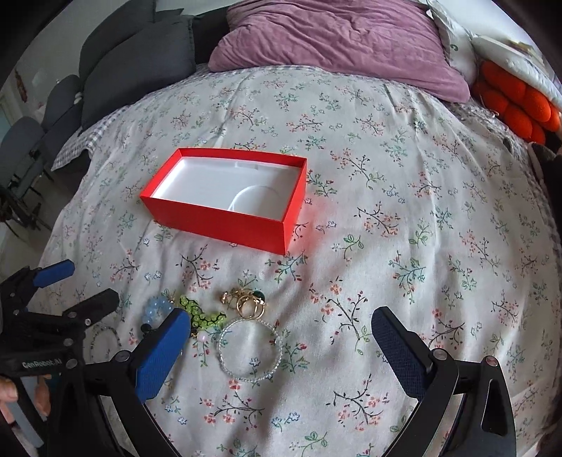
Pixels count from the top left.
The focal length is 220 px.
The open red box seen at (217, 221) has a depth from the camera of 8.1 inches.
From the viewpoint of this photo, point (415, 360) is 2.4 inches away.
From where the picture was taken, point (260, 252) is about 8.9 inches away.
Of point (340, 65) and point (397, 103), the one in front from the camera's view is point (397, 103).
